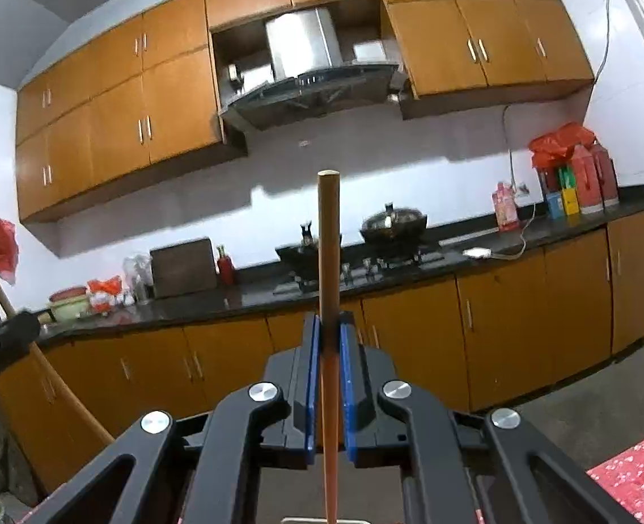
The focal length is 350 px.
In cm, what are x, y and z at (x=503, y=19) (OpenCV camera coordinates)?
(92.9, -122.2, 129.0)

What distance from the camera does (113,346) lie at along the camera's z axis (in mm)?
1444

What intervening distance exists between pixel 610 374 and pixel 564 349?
352 mm

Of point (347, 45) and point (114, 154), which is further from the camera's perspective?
point (347, 45)

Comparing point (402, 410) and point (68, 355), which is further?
point (68, 355)

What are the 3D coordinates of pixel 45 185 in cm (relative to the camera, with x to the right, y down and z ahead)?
(-171.8, -42.9, 162.3)

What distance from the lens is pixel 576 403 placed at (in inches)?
44.91

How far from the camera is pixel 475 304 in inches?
50.15

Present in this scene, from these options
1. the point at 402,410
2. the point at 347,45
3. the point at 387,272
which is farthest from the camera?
the point at 347,45

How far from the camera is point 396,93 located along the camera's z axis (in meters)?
1.713

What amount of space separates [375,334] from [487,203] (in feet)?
3.348

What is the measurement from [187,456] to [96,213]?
2477 millimetres

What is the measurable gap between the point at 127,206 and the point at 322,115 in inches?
52.83

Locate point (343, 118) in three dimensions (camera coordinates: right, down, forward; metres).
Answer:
(0.117, -0.775, 1.793)

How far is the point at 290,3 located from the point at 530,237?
1577 millimetres

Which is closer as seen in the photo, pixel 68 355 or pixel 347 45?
pixel 68 355

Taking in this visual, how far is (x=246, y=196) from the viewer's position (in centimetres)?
188.4

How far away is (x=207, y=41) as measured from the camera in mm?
1440

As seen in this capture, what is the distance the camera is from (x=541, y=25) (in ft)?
4.159

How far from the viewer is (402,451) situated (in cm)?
6.6

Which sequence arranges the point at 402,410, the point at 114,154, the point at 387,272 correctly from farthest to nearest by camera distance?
the point at 114,154, the point at 387,272, the point at 402,410

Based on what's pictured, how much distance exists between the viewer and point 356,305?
131.7 cm

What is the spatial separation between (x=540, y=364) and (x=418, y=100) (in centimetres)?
133.0
